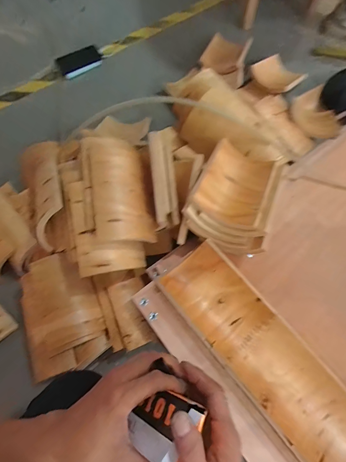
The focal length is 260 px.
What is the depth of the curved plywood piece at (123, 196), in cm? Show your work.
Edges: (104, 137), (129, 241)
Physical span ≈ 23.0 cm
Span in pixels = √((129 − 104)² + (241 − 137)²) = 107 px
Distance = focal length × physical span / span in pixels = 260 × 23.0 / 107 = 55.9 cm
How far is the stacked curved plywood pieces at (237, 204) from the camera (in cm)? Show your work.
Edges: (227, 140), (202, 238)
Physical span ≈ 22.0 cm
Span in pixels = √((227 − 202)² + (238 − 140)²) = 101 px
Distance = focal length × physical span / span in pixels = 260 × 22.0 / 101 = 56.6 cm
